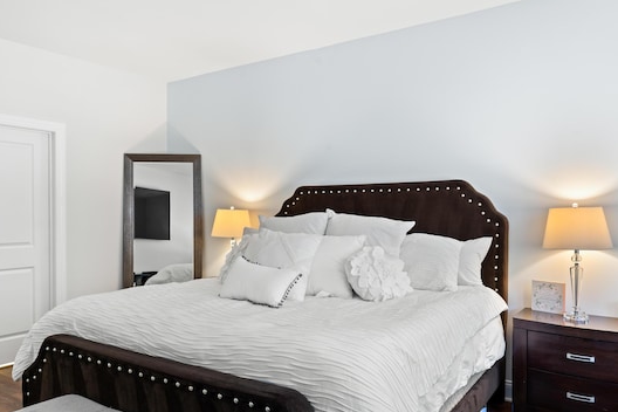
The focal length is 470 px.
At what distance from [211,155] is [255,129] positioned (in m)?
0.62

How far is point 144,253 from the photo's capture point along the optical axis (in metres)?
4.55

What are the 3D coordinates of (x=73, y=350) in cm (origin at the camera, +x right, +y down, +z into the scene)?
(-105, 65, 209)

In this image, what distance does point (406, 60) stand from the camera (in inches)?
139

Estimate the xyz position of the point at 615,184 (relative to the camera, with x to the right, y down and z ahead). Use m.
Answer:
(1.82, -0.13, 2.78)

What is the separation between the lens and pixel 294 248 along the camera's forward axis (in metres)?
2.84

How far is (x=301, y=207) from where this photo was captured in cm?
398

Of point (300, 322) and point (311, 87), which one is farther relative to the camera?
point (311, 87)

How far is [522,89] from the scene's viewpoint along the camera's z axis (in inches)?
121

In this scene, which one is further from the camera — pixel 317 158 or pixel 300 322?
pixel 317 158

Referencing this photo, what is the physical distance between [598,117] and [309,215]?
76.6 inches

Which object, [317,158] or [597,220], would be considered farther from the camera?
[317,158]

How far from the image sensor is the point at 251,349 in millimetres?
1647

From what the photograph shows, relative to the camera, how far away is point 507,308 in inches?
119

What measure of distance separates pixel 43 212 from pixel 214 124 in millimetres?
1707

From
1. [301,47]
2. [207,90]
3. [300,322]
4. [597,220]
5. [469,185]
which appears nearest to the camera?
[300,322]

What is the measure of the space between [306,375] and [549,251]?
2147 mm

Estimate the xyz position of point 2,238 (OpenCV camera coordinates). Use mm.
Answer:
(-2440, 259, 3771)

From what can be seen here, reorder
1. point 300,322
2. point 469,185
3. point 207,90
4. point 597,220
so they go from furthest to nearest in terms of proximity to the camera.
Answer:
1. point 207,90
2. point 469,185
3. point 597,220
4. point 300,322

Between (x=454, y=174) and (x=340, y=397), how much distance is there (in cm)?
229

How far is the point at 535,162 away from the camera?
119 inches

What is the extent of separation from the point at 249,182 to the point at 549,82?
260 cm

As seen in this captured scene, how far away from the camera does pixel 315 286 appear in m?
2.75
